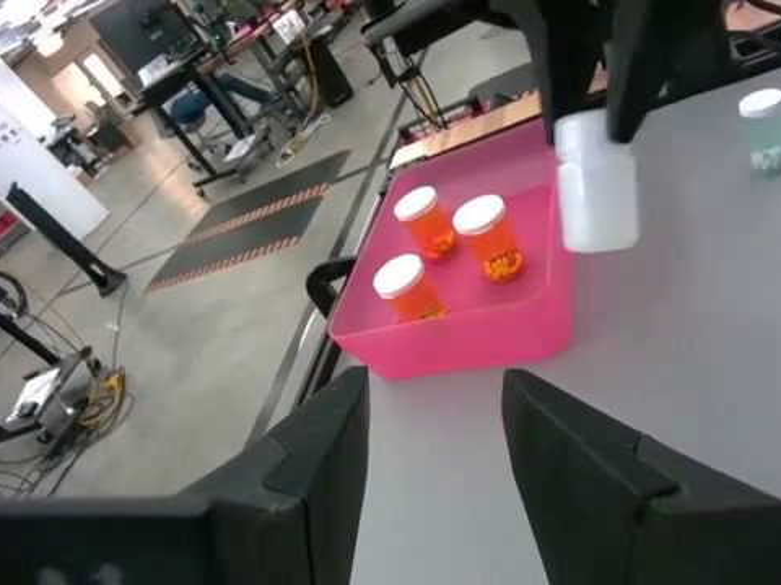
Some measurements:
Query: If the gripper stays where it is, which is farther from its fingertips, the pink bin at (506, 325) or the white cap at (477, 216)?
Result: The white cap
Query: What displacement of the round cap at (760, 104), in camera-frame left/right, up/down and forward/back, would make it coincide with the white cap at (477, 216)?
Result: 19.1 centimetres to the left; 7.0 centimetres down; 6.8 centimetres forward
